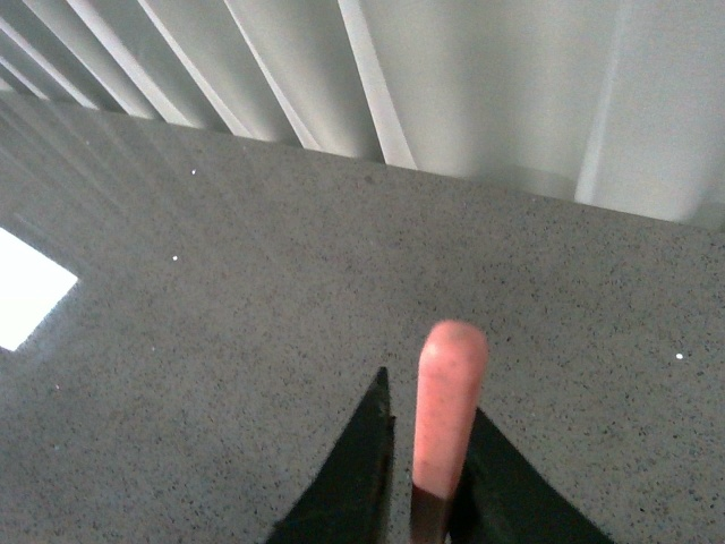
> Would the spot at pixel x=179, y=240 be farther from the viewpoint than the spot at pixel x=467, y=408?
Yes
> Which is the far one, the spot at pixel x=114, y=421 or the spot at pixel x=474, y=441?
The spot at pixel x=114, y=421
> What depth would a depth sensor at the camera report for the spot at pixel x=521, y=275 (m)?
0.379 m
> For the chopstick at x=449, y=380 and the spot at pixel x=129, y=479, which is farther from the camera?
The spot at pixel x=129, y=479
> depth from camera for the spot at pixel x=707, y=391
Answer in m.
0.289 m
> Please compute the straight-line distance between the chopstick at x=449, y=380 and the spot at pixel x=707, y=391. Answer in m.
0.317 m
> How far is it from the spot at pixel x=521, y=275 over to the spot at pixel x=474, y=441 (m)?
0.328 m
